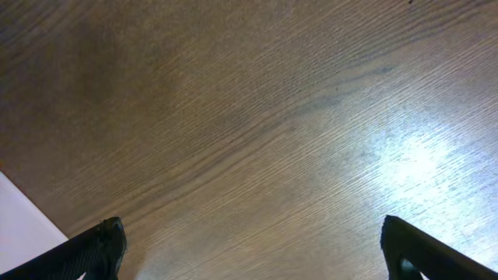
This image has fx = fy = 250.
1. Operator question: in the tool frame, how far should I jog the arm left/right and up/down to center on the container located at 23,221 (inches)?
left: 8.3, then down: 3.8
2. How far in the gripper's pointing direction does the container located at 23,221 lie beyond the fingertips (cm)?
10.9
